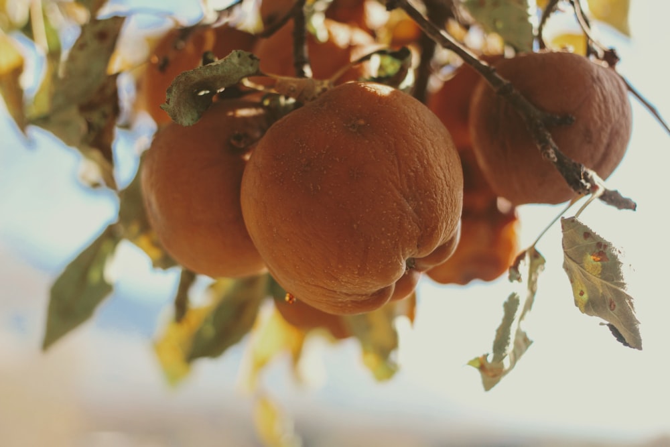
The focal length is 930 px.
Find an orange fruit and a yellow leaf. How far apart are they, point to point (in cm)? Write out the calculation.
Orange fruit: pixel (354, 197), depth ≈ 29.5 cm
Yellow leaf: pixel (512, 322), depth ≈ 32.7 cm
Gap across the image ≈ 7.1 cm
Depth gap = 32.7 − 29.5 = 3.2 cm
Distance = √(gap across the image² + depth gap²) = √(7.1² + 3.2²) = 7.8 cm
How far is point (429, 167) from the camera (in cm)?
30.5
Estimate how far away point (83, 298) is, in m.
0.464
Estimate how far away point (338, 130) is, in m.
0.304
